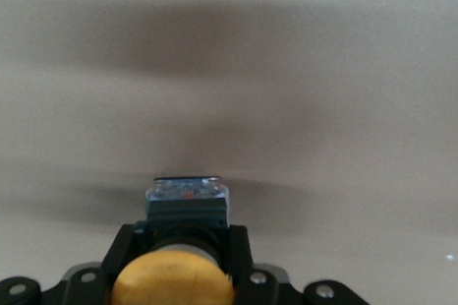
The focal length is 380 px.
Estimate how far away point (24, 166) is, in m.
0.18
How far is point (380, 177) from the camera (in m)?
0.18
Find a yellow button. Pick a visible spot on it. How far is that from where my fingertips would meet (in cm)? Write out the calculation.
Where the fingertips would meet: pixel (185, 249), depth ≈ 16.4 cm
Yellow button: pixel (172, 296), depth ≈ 10.8 cm
Ahead = object depth - fingertip depth = 10.8 - 16.4 = -5.6 cm
Right of the fingertips ≈ 0.0 cm
Down from the fingertips ≈ -0.7 cm
Straight-line distance = sqrt(ahead^2 + right^2 + down^2) = sqrt((-5.6)^2 + 0.0^2 + (-0.7)^2) = 5.6 cm
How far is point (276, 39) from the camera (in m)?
0.16
